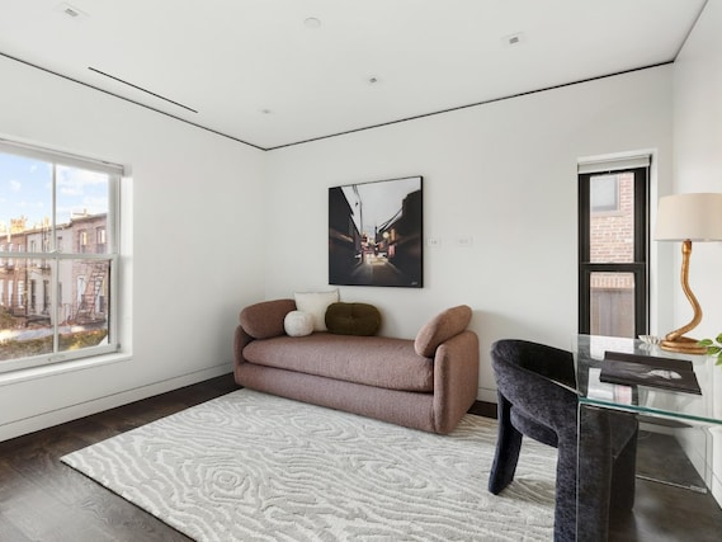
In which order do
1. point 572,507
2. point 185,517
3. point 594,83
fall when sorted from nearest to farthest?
point 572,507
point 185,517
point 594,83

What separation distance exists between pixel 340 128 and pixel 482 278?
6.96ft

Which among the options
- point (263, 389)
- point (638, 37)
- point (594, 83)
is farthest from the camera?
point (263, 389)

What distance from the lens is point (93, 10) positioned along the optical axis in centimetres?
213

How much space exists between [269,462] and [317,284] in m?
2.19

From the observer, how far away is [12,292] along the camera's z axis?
9.08 feet

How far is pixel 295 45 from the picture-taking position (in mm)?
2441

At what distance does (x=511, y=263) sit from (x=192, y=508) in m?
2.78

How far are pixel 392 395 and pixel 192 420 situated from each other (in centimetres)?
155

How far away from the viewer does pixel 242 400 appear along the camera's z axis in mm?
3320

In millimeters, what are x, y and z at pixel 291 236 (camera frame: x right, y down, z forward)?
(-826, -406, 4443)

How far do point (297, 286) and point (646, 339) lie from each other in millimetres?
3295

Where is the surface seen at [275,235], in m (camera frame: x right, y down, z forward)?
(-1.03, -0.43, 4.57)

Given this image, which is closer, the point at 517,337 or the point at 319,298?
the point at 517,337

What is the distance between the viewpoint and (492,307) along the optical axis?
10.6ft

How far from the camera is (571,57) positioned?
8.43 feet

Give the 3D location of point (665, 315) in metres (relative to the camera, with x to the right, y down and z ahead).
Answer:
(2.19, 0.32, 2.65)

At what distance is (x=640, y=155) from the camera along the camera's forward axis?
2816mm

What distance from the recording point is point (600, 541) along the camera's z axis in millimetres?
1293

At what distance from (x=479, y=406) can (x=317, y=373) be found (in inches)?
55.1

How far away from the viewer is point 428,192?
3.54 m

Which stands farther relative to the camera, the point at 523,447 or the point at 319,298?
the point at 319,298

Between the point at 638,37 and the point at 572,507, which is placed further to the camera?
the point at 638,37
